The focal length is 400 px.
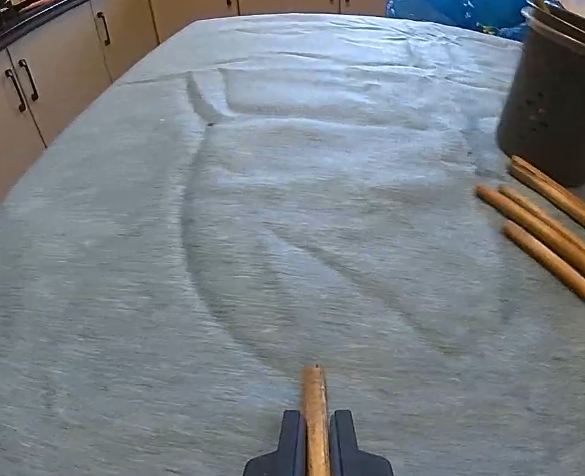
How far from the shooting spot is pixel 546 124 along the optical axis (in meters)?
0.196

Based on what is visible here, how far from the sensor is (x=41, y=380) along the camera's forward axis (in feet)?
0.441

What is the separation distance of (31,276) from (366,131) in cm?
20.9

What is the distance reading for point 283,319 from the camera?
0.494 ft

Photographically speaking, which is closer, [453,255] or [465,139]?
[453,255]

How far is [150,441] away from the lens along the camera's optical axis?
0.117m

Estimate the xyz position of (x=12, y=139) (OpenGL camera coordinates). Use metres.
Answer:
(-0.698, 0.286, -0.820)

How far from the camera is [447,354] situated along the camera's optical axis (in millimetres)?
135

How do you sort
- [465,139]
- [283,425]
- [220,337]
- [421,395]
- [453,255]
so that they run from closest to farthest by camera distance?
1. [283,425]
2. [421,395]
3. [220,337]
4. [453,255]
5. [465,139]

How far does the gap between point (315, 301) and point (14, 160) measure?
1017 mm

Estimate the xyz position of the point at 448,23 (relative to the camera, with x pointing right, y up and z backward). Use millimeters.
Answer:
(282, 426, -655)

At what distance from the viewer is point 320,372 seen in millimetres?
131

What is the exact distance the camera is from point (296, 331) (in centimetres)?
14.6

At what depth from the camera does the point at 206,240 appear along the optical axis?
0.601 ft

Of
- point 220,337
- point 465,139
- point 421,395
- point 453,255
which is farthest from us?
point 465,139

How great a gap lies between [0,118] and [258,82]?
0.838m

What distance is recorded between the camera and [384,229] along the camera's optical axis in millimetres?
183

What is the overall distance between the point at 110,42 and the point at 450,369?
141.7 cm

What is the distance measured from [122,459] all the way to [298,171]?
163 mm

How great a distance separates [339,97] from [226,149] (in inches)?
3.89

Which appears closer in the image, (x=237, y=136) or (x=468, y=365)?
(x=468, y=365)

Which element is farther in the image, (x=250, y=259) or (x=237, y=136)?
(x=237, y=136)

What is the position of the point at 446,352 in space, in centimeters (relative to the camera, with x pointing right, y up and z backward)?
(5.7, -4.1, -13.6)
